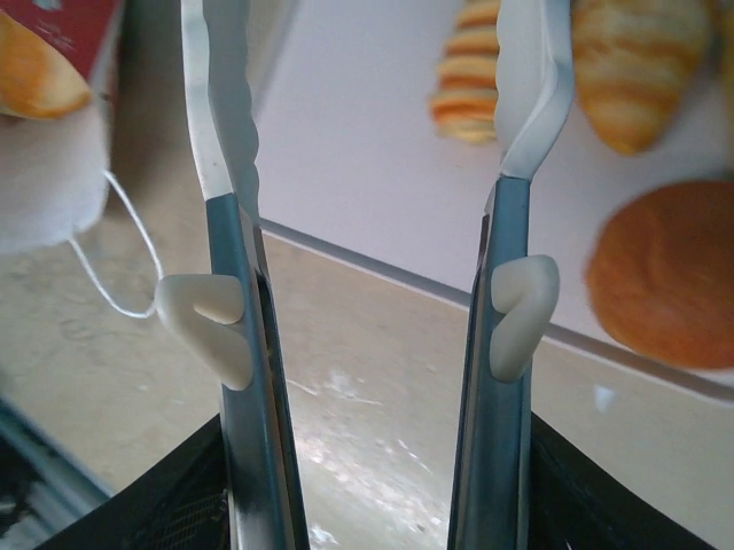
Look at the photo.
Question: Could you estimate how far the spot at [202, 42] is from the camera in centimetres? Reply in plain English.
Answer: The distance from the camera to the spot at [202, 42] is 9.6 cm.

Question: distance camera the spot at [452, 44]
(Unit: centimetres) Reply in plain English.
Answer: Looking through the camera, the spot at [452, 44] is about 27.2 cm away.

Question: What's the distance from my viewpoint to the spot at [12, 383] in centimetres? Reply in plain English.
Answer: From the lens, the spot at [12, 383] is about 45.5 cm away.

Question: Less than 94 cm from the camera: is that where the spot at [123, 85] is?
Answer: yes

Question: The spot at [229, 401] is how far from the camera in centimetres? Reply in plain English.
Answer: The picture puts the spot at [229, 401] at a depth of 7.6 cm.

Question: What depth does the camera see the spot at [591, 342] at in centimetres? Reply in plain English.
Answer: As far as I can tell, the spot at [591, 342] is 25.0 cm from the camera.

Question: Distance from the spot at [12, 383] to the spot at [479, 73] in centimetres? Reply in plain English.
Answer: The 3D distance between the spot at [479, 73] and the spot at [12, 383] comes to 52.4 cm.

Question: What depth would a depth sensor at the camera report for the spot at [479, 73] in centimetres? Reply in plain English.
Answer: The distance from the camera to the spot at [479, 73] comes out to 25.6 cm.

